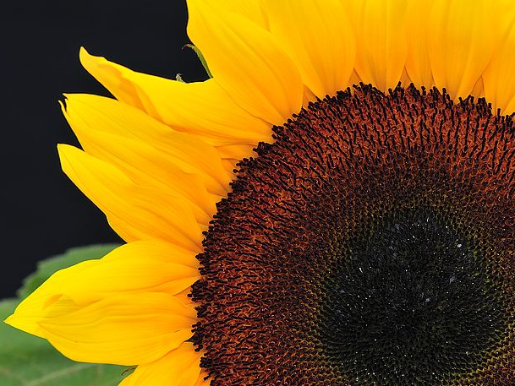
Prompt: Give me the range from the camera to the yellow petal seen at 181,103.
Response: 379 millimetres

